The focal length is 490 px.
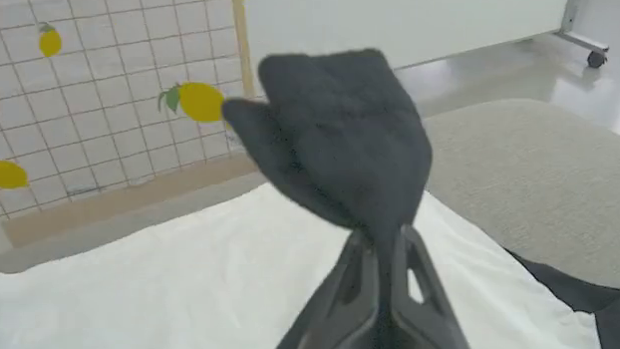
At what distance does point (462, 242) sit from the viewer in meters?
0.38

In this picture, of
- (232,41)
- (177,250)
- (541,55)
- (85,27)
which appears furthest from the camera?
(541,55)

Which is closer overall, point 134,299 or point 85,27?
point 134,299

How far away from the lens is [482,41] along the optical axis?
1459 mm

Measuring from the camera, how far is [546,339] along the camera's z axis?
1.002 feet

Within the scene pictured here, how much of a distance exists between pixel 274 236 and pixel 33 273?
0.592 ft

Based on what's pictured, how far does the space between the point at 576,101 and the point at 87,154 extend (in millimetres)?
1260

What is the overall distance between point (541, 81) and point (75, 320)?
1485 mm

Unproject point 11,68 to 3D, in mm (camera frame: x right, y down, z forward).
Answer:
(-442, -157, 783)

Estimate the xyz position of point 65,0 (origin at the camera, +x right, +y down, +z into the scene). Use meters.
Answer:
(-0.355, -0.254, 0.768)

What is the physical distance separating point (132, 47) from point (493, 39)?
1083 mm

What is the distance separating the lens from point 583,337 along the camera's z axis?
304 millimetres

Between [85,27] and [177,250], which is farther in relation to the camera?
[85,27]

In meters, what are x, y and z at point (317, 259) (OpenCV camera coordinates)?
(0.006, 0.066, 0.380)

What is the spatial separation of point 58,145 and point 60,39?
181 millimetres

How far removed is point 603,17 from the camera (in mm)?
1901

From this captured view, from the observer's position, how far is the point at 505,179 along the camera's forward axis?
0.47m

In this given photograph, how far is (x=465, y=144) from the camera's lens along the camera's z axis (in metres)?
0.53

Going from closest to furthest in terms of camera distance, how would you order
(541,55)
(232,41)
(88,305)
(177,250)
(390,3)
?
(88,305), (177,250), (232,41), (390,3), (541,55)

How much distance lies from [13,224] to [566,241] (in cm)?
90.3

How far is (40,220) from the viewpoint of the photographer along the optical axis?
930 millimetres

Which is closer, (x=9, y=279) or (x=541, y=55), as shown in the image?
(x=9, y=279)

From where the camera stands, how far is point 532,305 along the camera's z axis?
327mm
